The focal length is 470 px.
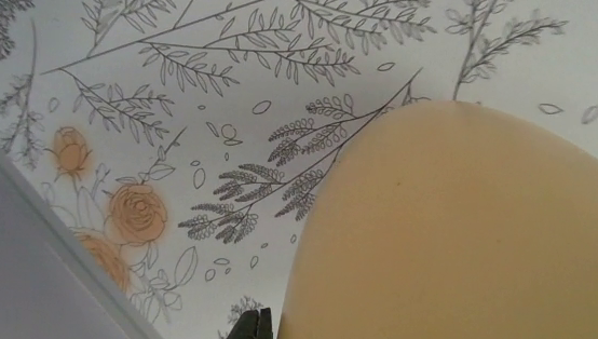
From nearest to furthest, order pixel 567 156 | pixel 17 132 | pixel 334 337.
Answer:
pixel 334 337 → pixel 567 156 → pixel 17 132

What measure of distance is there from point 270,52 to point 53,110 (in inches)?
3.88

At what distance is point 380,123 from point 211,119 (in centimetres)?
6.5

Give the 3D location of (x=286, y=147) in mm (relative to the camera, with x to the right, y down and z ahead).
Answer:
(-5, -8, 177)

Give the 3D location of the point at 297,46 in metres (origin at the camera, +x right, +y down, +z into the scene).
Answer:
(-0.001, -0.044, 0.166)

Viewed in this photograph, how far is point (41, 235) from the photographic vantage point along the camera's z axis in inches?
8.98

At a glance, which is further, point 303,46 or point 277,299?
point 277,299

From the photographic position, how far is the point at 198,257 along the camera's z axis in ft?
0.646

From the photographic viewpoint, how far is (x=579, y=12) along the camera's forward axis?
0.146 m

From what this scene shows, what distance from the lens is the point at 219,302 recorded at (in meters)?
0.200

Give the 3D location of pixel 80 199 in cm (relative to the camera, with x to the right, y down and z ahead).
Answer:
(-9.6, 1.3, 20.2)

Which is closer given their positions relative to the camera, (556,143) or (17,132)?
(556,143)

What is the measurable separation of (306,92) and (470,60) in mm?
56

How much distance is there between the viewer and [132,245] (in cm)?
20.2

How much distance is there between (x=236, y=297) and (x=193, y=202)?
0.045 meters

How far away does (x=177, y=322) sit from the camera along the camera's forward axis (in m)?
0.208

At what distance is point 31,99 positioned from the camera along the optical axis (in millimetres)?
194

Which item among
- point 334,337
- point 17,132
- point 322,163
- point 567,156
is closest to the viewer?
point 334,337

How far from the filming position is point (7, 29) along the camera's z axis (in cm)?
18.9

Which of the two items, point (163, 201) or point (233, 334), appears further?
point (163, 201)

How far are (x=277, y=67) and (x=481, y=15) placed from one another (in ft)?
0.230

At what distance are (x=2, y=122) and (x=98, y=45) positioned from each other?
0.202 ft

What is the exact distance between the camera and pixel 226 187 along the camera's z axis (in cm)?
18.6
